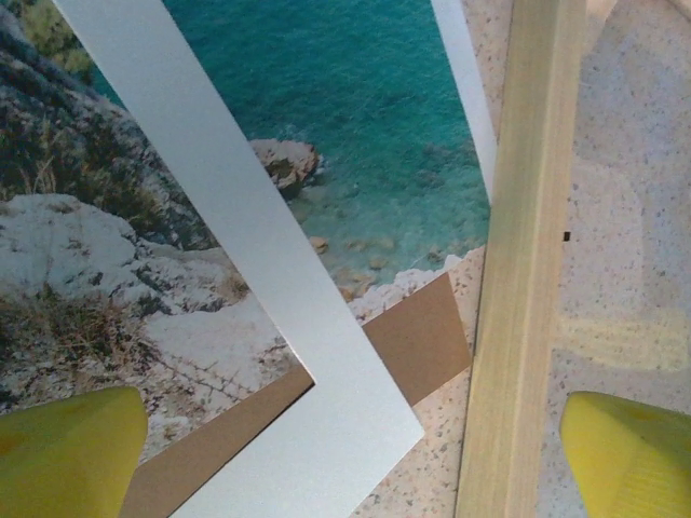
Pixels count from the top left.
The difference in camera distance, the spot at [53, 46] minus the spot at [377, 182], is -5.0 cm.
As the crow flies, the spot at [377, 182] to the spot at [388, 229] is 1.8 cm.
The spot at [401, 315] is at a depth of 16.5 cm.
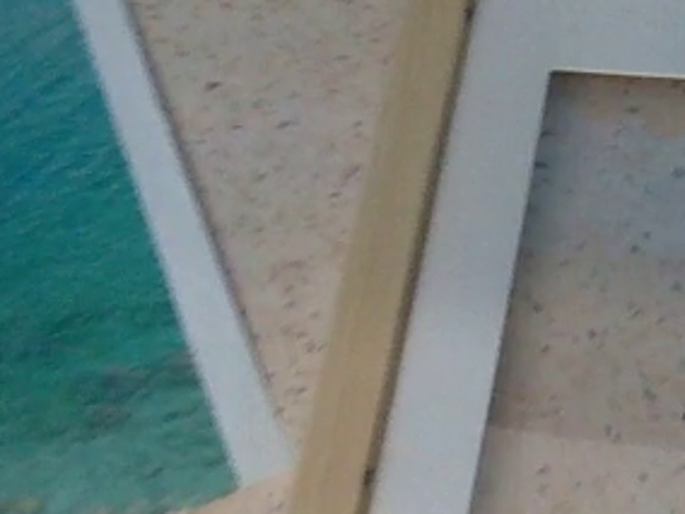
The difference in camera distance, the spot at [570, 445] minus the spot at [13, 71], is -10.1 cm.
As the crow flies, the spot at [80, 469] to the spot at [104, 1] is 15.8 cm.
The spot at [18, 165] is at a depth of 32.7 cm.
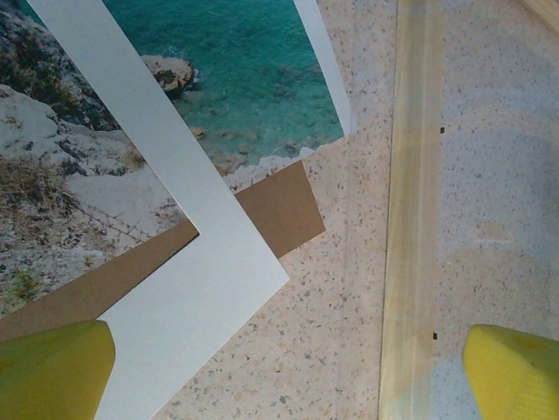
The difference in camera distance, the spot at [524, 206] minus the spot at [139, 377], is 19.3 cm.
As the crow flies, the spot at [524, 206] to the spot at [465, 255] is 11.3 cm.
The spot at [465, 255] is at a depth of 28.8 cm.
